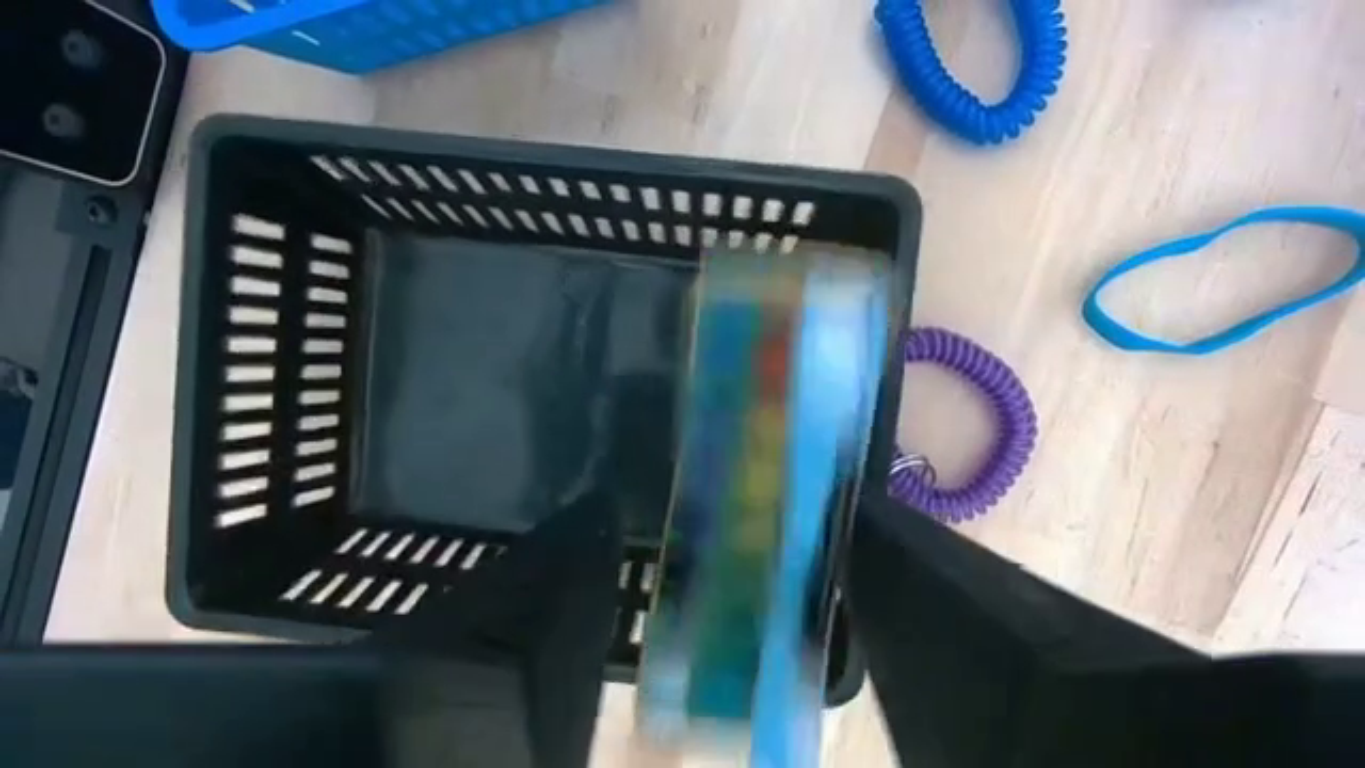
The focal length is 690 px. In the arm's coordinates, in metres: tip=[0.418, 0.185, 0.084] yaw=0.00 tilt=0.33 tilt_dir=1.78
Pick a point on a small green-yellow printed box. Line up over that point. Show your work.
Small green-yellow printed box: at (758, 481)
Going straight down, the gripper lands at: (744, 504)
Offset right in the picture ≈ 0.001 m
Offset up in the picture ≈ 0.007 m
Picture right, in the arm's axes = (cos(yaw), sin(yaw)) = (cos(0.00), sin(0.00)) = (1.000, 0.000)
Picture up, in the arm's axes = (-sin(yaw), cos(yaw)) = (0.000, 1.000)
Move = offset right · picture right + offset up · picture up = 0.001 · (1.000, 0.000) + 0.007 · (0.000, 1.000) = (0.001, 0.007) m
Goal = tip + move = (0.418, 0.185) + (0.001, 0.007) = (0.419, 0.192) m
Length of the move = √(0.001² + 0.007²) = 0.007 m
Lined up to begin with (within 0.02 m)? 0.007 < 0.02, so yes
